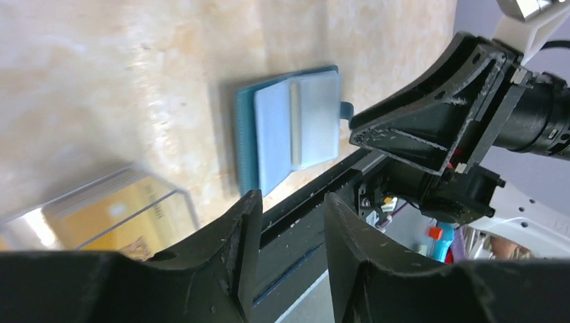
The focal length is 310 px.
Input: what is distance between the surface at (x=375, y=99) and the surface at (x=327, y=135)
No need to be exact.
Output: About 132 mm.
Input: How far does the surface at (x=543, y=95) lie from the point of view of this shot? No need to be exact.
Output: The camera is 222 mm from the surface at (x=543, y=95).
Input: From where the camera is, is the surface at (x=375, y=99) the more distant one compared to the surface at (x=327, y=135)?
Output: yes
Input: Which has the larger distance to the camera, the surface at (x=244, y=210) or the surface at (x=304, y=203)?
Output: That's the surface at (x=304, y=203).
